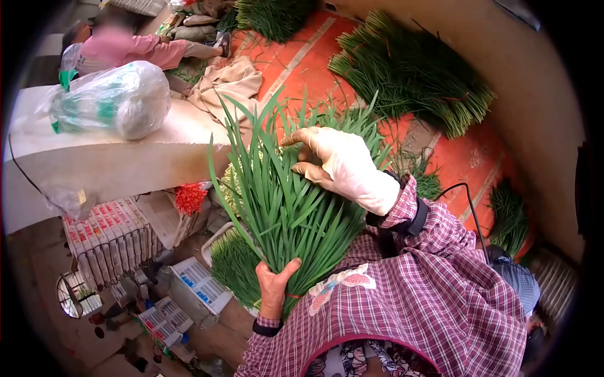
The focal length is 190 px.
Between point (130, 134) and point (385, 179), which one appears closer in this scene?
point (385, 179)

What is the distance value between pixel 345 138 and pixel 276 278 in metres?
0.271

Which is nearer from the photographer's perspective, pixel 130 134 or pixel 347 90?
pixel 130 134

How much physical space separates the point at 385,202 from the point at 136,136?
2.340 feet

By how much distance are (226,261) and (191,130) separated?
807 mm

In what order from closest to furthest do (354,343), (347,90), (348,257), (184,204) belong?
(354,343) → (348,257) → (184,204) → (347,90)

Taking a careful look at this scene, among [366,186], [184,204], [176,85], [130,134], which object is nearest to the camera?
[366,186]

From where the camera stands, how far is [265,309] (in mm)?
324

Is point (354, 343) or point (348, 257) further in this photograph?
point (348, 257)

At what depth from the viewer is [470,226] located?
1020 millimetres

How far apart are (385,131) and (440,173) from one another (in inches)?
18.77

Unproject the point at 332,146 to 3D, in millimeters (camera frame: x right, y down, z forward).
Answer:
(45, -55, 233)

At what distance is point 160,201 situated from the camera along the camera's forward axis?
1.475 meters

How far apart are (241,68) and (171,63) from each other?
612 mm

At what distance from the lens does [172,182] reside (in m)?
0.831

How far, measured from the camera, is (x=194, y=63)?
1375 millimetres

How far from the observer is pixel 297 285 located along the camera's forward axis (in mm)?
365

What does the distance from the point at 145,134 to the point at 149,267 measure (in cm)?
171.5

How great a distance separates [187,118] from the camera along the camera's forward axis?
967 millimetres

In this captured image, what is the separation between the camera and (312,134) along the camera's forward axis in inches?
9.41

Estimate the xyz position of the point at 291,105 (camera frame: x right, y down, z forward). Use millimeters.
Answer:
(-35, -572, 1201)

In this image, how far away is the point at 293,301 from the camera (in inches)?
14.75

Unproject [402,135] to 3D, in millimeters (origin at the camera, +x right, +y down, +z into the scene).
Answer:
(660, -345, 1044)
